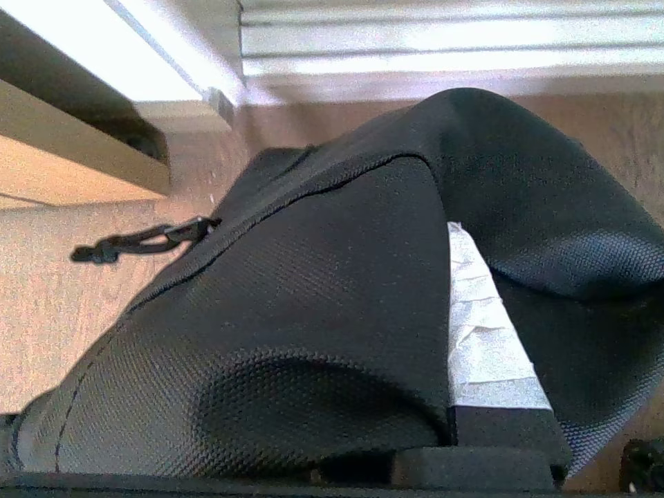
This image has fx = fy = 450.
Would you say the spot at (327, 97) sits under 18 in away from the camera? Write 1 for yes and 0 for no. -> 0
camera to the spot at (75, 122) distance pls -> About 16.6 in
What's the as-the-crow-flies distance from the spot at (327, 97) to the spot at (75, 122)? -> About 11.2 in
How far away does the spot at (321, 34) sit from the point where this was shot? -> About 22.0 in
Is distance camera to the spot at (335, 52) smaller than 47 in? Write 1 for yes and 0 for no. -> 1
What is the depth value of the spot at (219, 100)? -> About 21.7 in
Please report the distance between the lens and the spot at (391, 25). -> About 21.7 in
